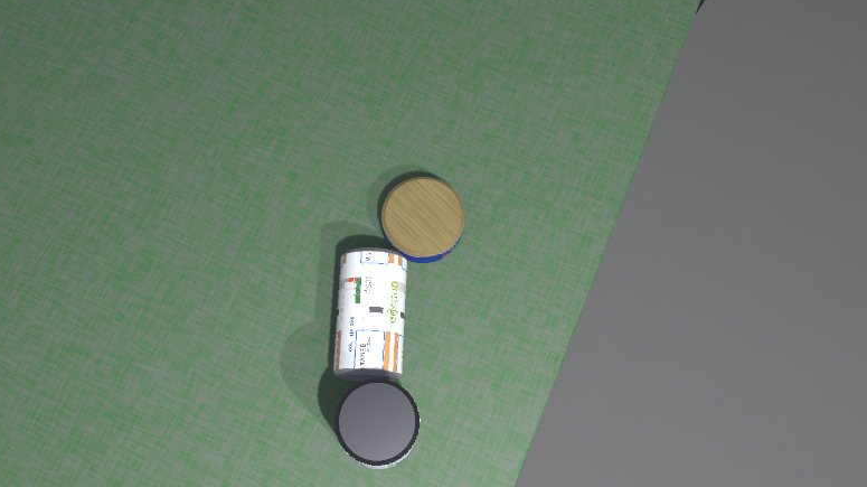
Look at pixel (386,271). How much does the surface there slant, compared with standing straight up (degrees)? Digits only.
65

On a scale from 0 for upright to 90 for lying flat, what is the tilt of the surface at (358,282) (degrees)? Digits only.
67

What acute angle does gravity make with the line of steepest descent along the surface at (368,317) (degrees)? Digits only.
88

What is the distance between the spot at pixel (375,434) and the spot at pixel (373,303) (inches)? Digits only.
5.2

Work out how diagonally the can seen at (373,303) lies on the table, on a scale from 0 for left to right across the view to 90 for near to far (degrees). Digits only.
88

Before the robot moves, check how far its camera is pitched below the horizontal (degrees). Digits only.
74

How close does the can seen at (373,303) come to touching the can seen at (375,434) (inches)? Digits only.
0.3

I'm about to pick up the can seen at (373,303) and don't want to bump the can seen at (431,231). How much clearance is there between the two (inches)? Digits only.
0.2

